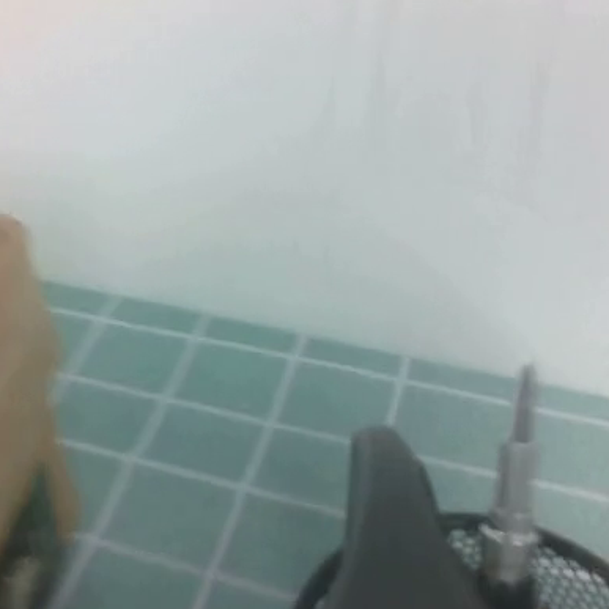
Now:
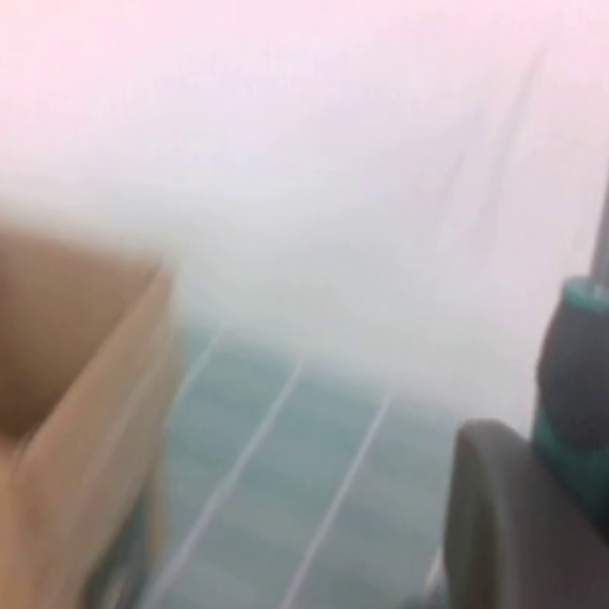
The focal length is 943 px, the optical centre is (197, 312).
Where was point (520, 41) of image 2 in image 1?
out of view
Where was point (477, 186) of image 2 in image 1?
out of view
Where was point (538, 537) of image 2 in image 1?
on the gripper
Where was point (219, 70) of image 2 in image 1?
out of view
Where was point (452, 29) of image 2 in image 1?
out of view
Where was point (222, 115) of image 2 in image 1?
out of view
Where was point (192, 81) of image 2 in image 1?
out of view
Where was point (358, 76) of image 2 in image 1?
out of view
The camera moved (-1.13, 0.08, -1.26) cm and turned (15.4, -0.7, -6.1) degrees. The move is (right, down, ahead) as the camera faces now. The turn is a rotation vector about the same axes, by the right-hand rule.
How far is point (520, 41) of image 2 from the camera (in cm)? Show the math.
Same point in image 1: out of view, so can't triangulate
Depth ≈ 41.0 cm
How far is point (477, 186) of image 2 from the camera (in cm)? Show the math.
Same point in image 1: out of view, so can't triangulate
Depth ≈ 45.1 cm
